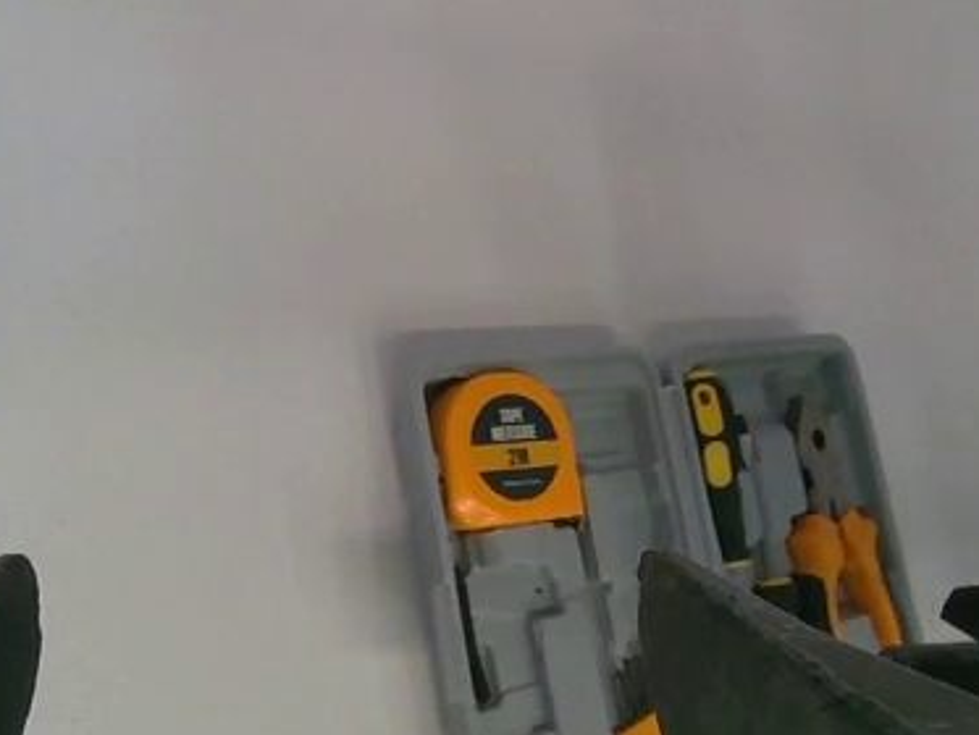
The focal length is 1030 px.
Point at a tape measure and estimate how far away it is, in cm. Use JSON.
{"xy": [505, 439], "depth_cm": 38.0}
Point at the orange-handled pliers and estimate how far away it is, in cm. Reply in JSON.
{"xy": [835, 536], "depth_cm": 45.2}
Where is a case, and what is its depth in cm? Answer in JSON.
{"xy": [528, 602], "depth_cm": 39.0}
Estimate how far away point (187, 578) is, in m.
0.346
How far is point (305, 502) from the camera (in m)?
0.370
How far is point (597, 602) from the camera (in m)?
0.403
